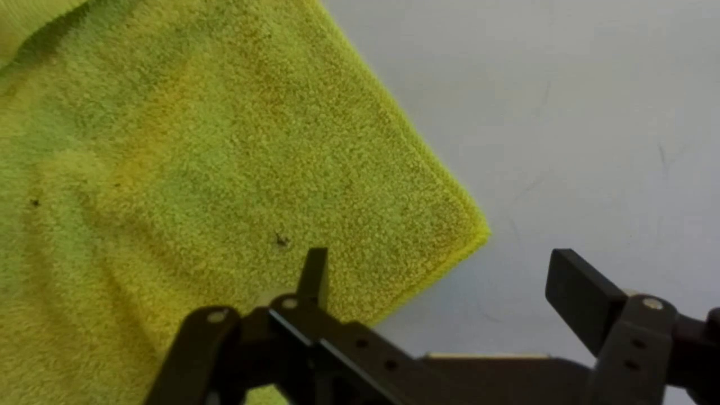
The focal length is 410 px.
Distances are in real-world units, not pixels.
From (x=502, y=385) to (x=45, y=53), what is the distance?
8.43 inches

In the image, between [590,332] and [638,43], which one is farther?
[638,43]

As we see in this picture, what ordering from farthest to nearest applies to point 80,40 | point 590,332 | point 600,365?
1. point 80,40
2. point 590,332
3. point 600,365

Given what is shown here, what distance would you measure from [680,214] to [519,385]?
0.16 metres

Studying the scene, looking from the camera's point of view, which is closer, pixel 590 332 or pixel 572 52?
pixel 590 332

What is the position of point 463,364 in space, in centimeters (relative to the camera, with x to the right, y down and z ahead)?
(2.3, 3.6, 9.4)

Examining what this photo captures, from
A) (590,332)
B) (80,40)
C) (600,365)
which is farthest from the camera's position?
(80,40)

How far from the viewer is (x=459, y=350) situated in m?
0.19

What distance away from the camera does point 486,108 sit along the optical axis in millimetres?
187

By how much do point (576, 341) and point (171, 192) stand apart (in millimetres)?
198

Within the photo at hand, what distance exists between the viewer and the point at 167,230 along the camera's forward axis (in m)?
0.18

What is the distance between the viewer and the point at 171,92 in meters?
0.18

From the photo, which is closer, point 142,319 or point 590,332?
point 590,332

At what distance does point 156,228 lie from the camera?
18.1cm

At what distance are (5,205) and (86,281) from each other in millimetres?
47

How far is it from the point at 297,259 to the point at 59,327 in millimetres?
109

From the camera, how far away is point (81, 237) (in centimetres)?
18.1

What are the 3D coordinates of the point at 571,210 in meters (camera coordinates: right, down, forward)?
(0.097, 0.002, 0.191)

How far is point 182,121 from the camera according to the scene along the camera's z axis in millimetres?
180

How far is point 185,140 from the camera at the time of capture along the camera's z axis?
180 mm

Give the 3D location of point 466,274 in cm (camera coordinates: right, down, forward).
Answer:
(4.8, 3.2, 19.1)

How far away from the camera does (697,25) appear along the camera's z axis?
187mm

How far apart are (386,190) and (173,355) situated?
0.375 feet
